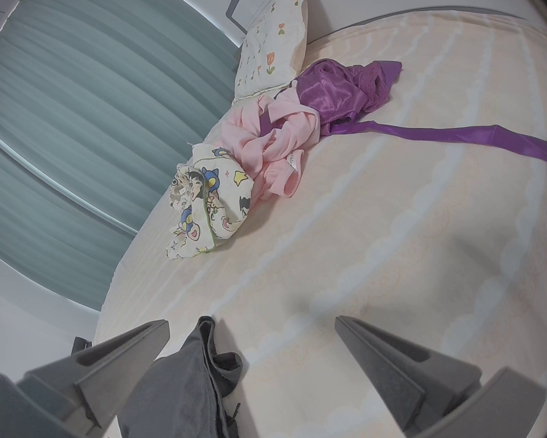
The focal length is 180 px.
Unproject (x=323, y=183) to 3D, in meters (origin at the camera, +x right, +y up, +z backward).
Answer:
(0.056, 0.040, -0.205)

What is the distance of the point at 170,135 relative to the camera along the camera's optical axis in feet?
4.00

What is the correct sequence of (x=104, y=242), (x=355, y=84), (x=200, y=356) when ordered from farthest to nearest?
1. (x=104, y=242)
2. (x=355, y=84)
3. (x=200, y=356)

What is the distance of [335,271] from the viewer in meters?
0.14

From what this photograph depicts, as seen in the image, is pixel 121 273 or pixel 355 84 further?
pixel 121 273

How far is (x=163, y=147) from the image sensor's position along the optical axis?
1.24 meters

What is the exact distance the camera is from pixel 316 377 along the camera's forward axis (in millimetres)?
102

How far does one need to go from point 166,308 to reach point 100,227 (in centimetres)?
169.6

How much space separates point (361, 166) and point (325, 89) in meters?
0.13

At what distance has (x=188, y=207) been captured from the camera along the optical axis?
9.83 inches

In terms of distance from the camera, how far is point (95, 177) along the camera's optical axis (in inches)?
41.75

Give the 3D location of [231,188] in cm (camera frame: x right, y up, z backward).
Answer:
(-5.3, 3.8, -22.6)

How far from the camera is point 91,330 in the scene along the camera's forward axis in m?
1.34

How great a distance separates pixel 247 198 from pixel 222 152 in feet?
0.35

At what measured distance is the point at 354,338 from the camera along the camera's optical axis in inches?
2.85

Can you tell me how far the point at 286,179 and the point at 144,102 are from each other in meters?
1.48

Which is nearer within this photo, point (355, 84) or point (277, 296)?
point (277, 296)

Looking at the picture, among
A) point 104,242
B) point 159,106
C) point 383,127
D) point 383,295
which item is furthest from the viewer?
point 104,242

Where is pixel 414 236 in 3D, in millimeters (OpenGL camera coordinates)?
(102, -11, -116)

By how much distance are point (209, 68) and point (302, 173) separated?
146.7cm

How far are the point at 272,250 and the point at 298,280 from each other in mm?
51

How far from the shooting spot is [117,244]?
1.39m
